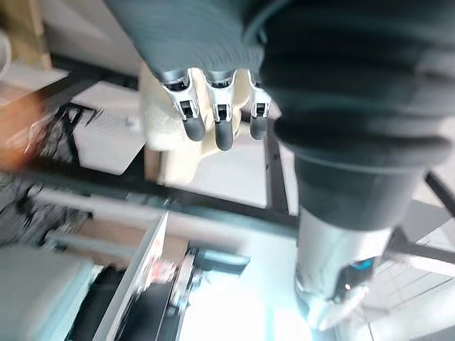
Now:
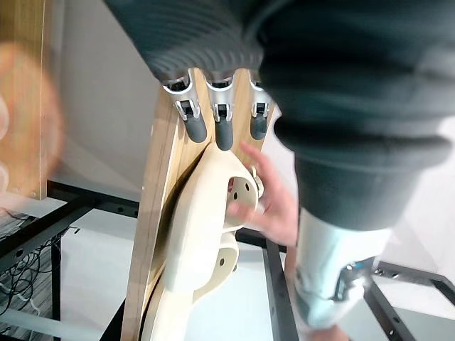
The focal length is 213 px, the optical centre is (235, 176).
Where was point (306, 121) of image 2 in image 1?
on the gripper
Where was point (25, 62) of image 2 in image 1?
out of view
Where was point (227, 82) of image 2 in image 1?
on the gripper
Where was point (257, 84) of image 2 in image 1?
on the gripper
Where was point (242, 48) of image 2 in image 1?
on the gripper
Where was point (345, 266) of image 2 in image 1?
on the gripper
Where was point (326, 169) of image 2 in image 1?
on the gripper
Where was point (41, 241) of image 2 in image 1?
[60, 107]
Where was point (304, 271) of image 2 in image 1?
on the gripper
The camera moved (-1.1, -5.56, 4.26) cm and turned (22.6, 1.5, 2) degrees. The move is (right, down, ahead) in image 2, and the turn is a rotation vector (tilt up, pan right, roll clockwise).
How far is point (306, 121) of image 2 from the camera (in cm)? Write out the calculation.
Match in image 1: it moves with the camera, so can't triangulate
Depth ≈ 5.2 cm
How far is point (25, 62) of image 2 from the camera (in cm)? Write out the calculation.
Match in image 1: out of view, so can't triangulate
Depth ≈ 29.1 cm
